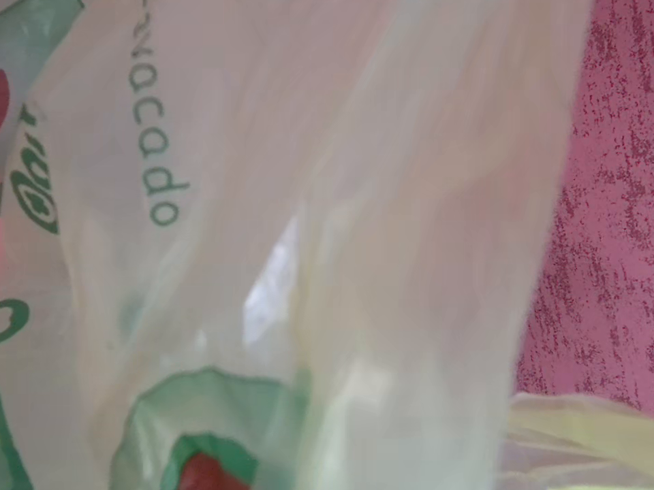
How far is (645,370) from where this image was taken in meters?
0.67

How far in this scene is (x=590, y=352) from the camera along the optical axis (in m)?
0.70

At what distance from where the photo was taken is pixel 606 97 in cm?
66.5

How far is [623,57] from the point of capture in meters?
0.66

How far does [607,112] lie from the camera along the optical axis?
26.25 inches

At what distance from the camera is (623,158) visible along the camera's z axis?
66.3cm

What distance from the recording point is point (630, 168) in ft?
2.16

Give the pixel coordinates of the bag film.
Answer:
(251, 155)
